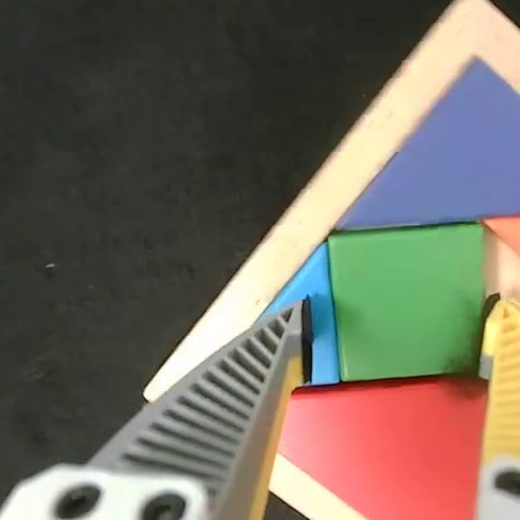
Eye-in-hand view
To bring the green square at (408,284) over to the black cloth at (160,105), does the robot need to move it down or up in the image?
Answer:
Up
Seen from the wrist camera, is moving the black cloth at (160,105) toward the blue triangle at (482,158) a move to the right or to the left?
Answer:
Right
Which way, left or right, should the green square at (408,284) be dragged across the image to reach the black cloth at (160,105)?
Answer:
Left
